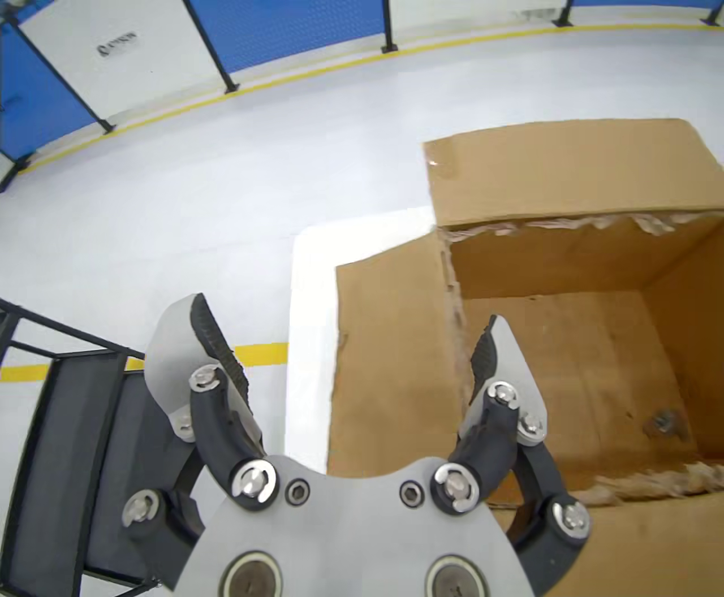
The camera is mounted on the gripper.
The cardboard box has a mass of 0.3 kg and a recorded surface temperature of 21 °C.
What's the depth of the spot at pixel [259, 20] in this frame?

195 cm

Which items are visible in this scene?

Visible items include a gripper, an open cardboard box, a white surface, a black metal frame, and blue and white panels.

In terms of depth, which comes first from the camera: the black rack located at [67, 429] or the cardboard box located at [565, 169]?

The cardboard box

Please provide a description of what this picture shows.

The picture shows a two-fingered robotic gripper positioned above an open cardboard box on a white surface, with a pale floor, a black metal frame and blue and white barrier panels around it.

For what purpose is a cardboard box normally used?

A cardboard box is normally used for storing, packing or transporting goods.

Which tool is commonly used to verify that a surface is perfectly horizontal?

A spirit level.

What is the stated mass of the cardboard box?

The stated mass of the cardboard box is 0.3 kg.

